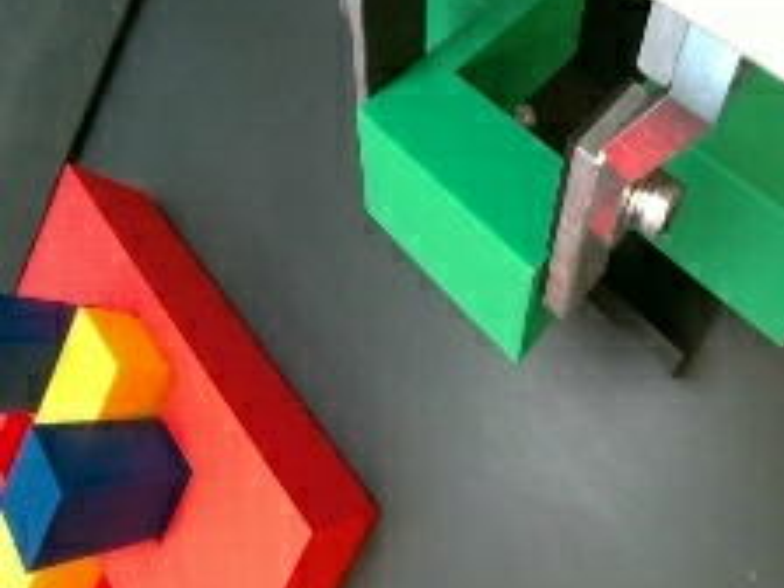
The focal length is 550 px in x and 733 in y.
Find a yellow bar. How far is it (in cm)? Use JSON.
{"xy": [110, 369], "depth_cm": 23.7}
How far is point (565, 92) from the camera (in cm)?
23.8
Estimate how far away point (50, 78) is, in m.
0.38
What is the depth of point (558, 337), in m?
0.23
